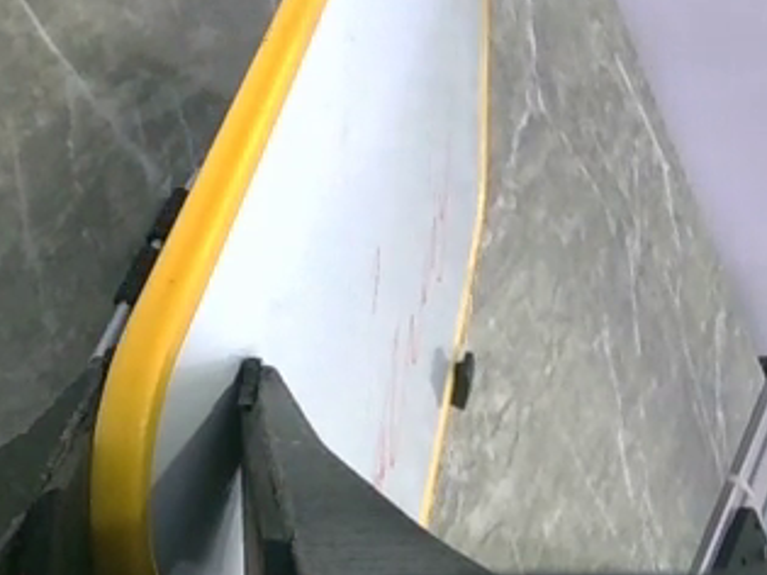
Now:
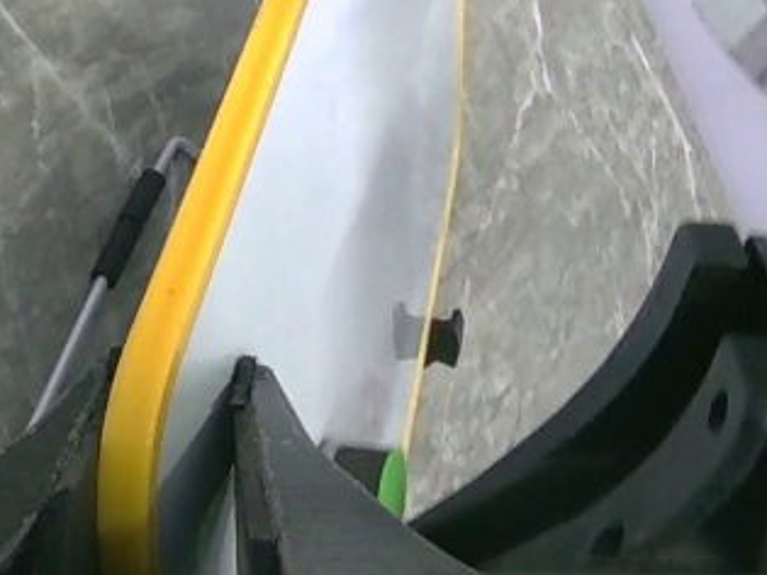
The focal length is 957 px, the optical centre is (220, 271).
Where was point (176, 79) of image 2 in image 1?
[202, 98]
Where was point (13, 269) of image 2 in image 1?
[51, 290]
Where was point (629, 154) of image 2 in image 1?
[614, 173]
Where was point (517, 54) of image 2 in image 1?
[514, 74]
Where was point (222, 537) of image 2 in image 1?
moved
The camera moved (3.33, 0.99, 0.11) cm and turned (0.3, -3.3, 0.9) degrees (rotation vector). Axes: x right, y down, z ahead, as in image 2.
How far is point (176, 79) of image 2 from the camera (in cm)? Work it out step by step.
In image 1: (202, 98)
Lens distortion: small
Corrected for the turn = (202, 98) rotated by (-0.3, 3.3, -0.9) degrees = (254, 103)
Disparity in x = 254 - 176 = 78 px
Pixels from centre = 254 - 220 = 34 px
Depth = (focal length * move right - pixels from centre * move ahead) / disparity = (957 * 3.33 - 34 * 0.11) / 78 = (3186.81 - 3.74) / 78 = 3183.07 / 78 = 40.8 cm
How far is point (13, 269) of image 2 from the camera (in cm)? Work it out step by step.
In image 1: (51, 290)
Lens distortion: small
Corrected for the turn = (51, 290) rotated by (-0.3, 3.3, -0.9) degrees = (108, 297)
Disparity in x = 108 - 13 = 95 px
Pixels from centre = 108 - 220 = -112 px
Depth = (focal length * move right - pixels from centre * move ahead) / disparity = (957 * 3.33 - (-112) * 0.11) / 95 = (3186.81 - (-12.32)) / 95 = 3199.13 / 95 = 33.7 cm
